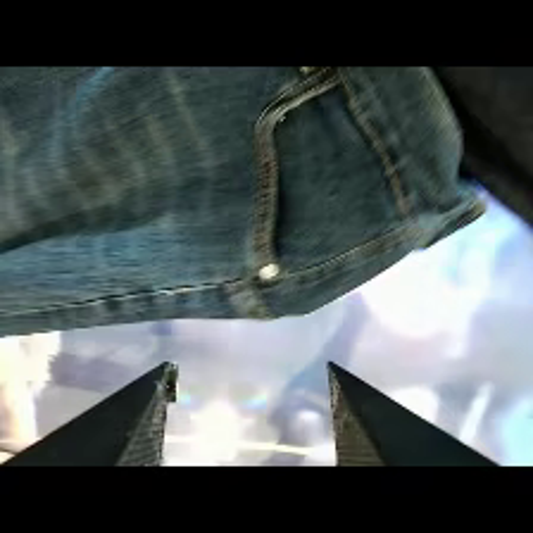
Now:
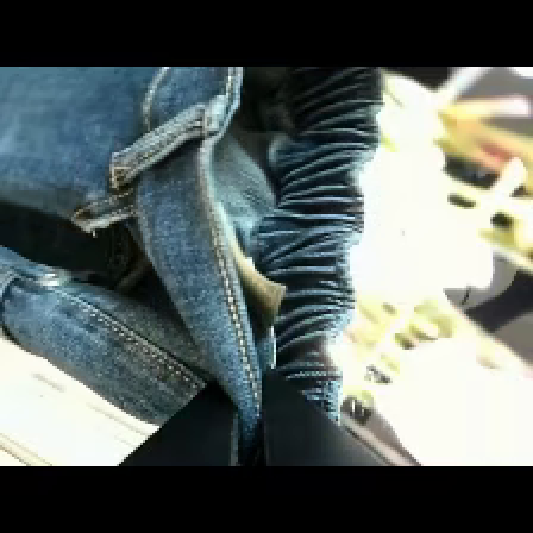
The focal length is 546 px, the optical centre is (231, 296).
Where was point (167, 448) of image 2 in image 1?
on the gripper
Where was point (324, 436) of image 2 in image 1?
on the gripper
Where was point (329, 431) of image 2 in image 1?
on the gripper
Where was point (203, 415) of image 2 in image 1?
on the gripper
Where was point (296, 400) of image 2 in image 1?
on the gripper
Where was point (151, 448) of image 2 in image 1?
on the gripper
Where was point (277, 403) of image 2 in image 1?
on the gripper
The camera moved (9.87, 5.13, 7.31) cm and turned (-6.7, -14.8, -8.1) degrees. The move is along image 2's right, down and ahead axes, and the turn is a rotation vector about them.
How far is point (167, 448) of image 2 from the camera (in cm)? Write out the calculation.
Same point in image 1: it moves with the camera, so can't triangulate
Depth ≈ 10.8 cm
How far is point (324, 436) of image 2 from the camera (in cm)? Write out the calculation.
Same point in image 1: it moves with the camera, so can't triangulate
Depth ≈ 11.4 cm
